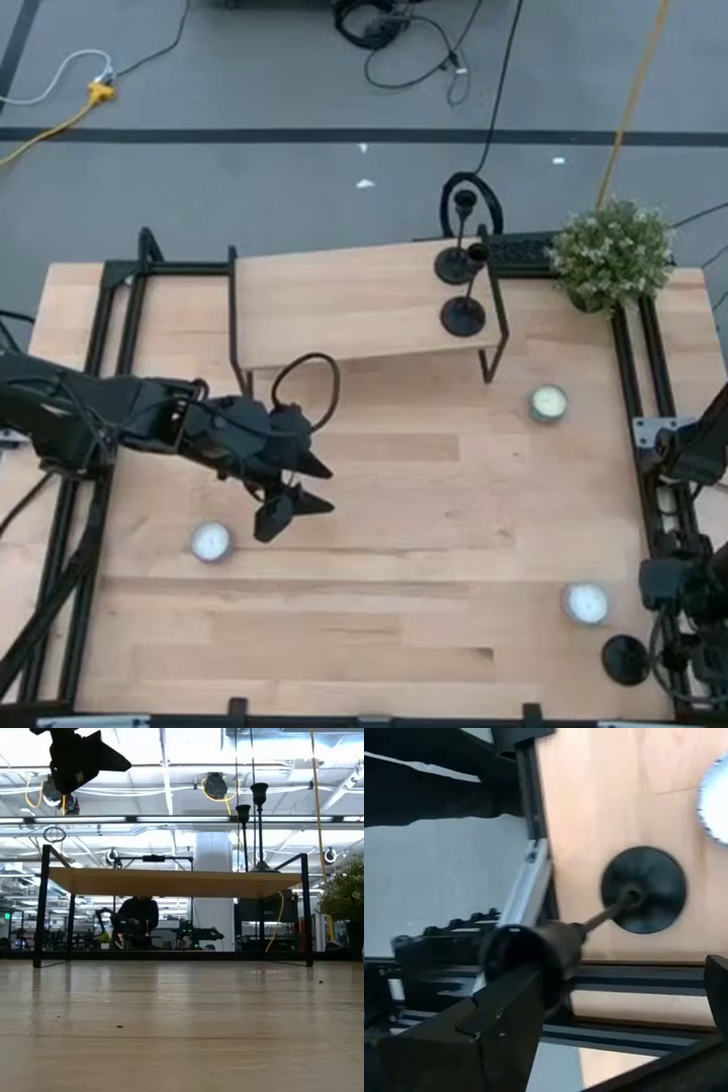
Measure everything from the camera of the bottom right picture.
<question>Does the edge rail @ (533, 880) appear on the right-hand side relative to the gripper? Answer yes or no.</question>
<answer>No.</answer>
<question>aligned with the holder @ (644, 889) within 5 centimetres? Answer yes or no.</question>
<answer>Yes.</answer>
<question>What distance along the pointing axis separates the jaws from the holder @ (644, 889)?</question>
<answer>Approximately 13.3 centimetres.</answer>
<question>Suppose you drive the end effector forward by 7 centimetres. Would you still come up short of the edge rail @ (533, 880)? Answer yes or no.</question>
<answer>Yes.</answer>
